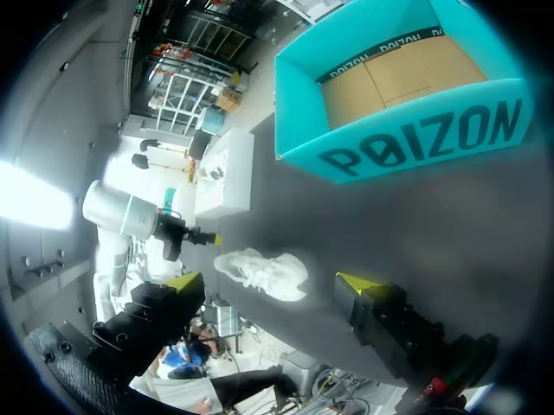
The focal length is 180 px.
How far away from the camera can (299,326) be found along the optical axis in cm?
36.6

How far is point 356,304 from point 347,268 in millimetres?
264

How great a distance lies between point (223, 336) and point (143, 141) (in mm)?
4856

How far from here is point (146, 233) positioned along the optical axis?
35.3 centimetres

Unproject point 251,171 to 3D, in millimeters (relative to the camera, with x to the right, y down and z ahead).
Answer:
(-69, -132, 624)

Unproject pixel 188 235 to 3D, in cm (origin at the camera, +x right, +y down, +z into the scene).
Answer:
(-22.0, 6.9, 44.7)

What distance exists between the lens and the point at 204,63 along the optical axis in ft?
7.667

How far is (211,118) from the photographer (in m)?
3.285

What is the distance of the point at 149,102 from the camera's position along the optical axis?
9.458 feet

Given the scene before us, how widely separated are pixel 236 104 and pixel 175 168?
255.6cm

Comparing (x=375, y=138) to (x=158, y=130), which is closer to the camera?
(x=375, y=138)

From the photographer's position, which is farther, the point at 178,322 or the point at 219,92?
the point at 219,92

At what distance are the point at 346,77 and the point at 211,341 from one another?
122.01 inches

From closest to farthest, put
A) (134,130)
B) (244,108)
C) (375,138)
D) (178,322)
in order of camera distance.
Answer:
(178,322), (375,138), (244,108), (134,130)

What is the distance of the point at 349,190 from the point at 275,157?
0.884 feet

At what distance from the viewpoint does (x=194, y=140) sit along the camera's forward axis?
1615mm

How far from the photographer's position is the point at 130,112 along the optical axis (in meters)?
3.602

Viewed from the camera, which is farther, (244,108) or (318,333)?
(244,108)

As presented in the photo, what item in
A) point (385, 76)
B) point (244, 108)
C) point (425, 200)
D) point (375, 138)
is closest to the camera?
point (375, 138)

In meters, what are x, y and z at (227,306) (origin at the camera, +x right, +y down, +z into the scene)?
(-0.522, 1.150, 1.911)

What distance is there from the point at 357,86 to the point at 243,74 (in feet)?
11.417

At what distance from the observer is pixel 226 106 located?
2.946 metres

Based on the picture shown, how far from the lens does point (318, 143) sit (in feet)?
0.651
